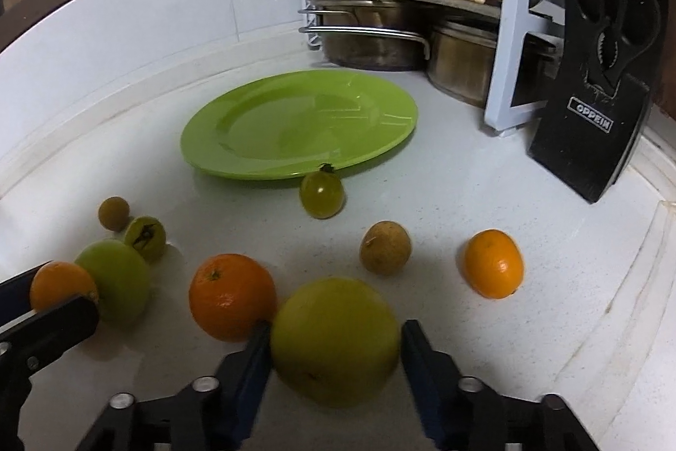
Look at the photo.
Scanning the picture right to left like Arabic text, which would you reach first, the green apple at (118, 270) or the yellow-green fruit at (334, 336)?
The yellow-green fruit.

Within the frame, could more equal-width items be lined up side by side to the right of the green apple than to its left?
Yes.

If the smaller orange fruit at (492, 261) and the yellow-green fruit at (334, 336) were packed in a box in reverse order from how the photo shows them, which side would the smaller orange fruit at (492, 261) be on, right or left?
Left.

